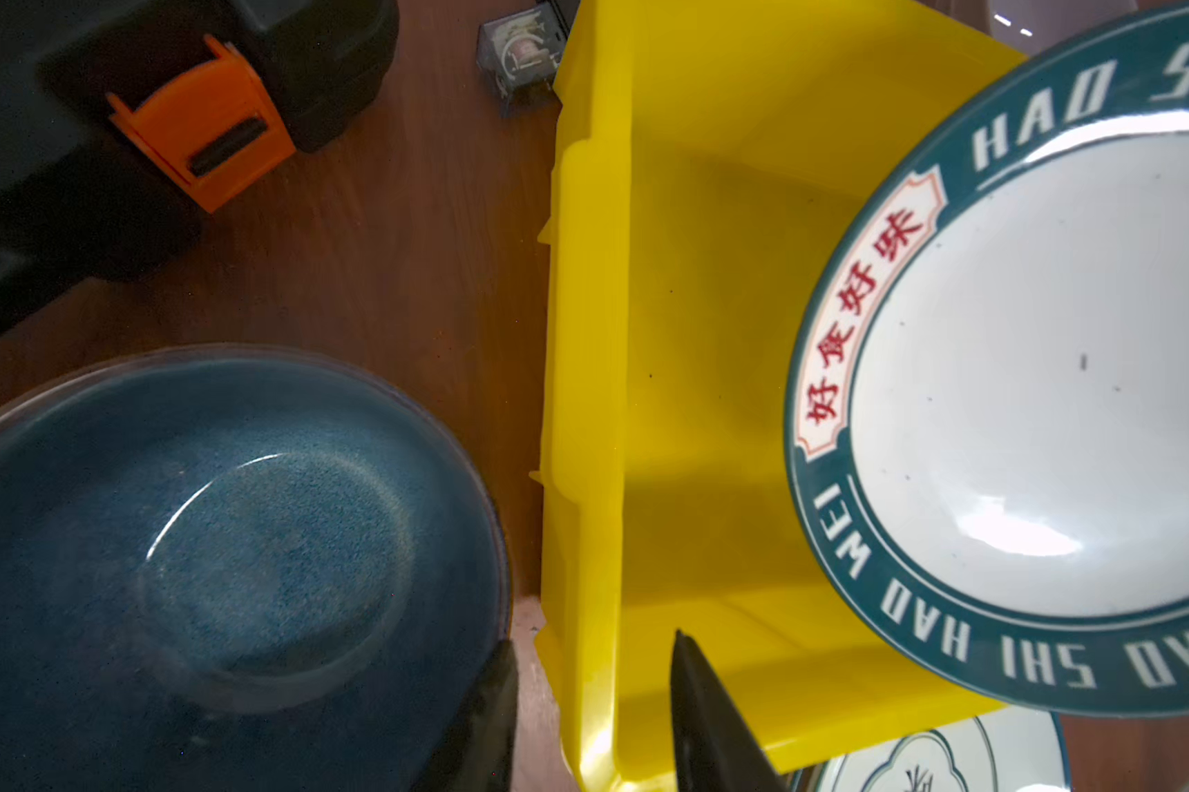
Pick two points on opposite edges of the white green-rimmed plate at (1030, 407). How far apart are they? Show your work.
Real size: about 18.7 cm
Opposite edges: (1028, 63), (1028, 705)
Size in pixels = 705 - 63 = 642 px
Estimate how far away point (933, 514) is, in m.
0.171
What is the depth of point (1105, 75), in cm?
12.5
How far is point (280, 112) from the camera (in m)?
0.147
